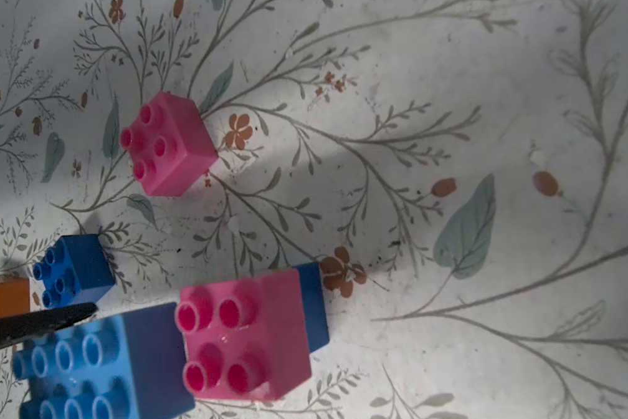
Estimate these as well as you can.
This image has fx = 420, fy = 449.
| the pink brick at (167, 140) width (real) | 0.036 metres. |
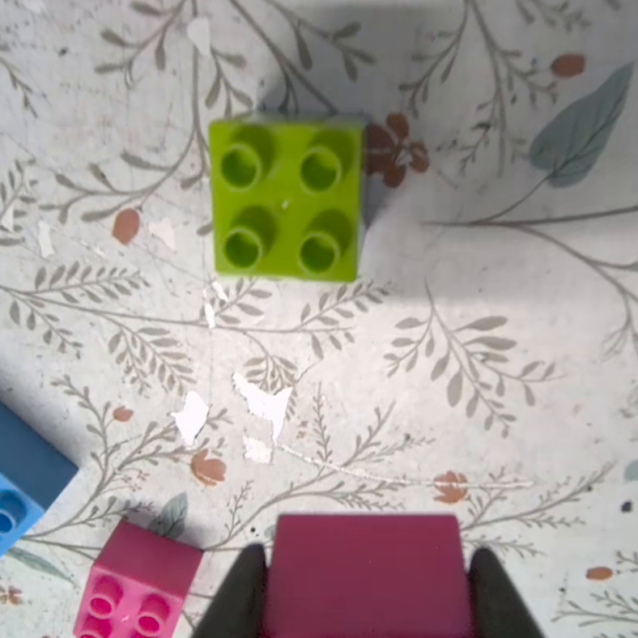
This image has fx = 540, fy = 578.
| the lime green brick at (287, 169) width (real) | 0.031 metres. |
